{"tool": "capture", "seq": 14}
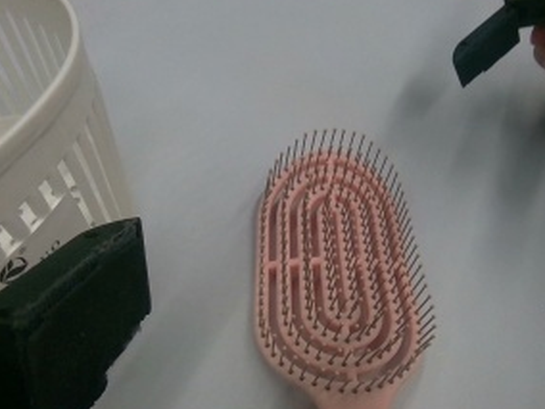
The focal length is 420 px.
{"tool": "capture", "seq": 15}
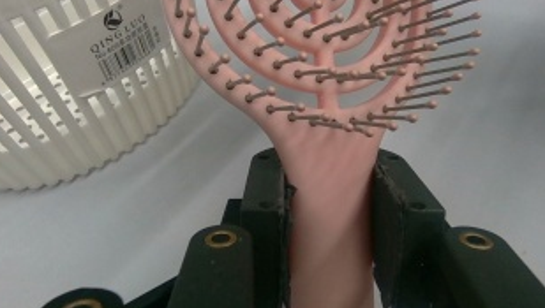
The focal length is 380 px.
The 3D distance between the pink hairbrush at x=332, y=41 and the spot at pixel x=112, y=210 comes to 13.8 cm.
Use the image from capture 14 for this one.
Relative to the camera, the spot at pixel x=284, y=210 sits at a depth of 20.4 cm.
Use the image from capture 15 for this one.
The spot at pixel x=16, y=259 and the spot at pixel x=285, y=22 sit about 15.6 cm from each other.
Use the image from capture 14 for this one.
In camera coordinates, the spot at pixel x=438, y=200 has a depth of 22.5 cm.
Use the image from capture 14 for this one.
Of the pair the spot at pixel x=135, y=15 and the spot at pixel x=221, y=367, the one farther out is the spot at pixel x=135, y=15.
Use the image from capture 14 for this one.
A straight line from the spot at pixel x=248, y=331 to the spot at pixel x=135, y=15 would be 26.5 cm long.
